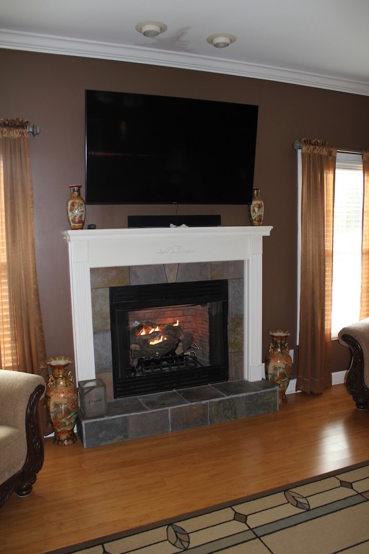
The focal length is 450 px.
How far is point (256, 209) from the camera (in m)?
3.80
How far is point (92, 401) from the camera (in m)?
3.19
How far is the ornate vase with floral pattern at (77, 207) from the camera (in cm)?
319.9
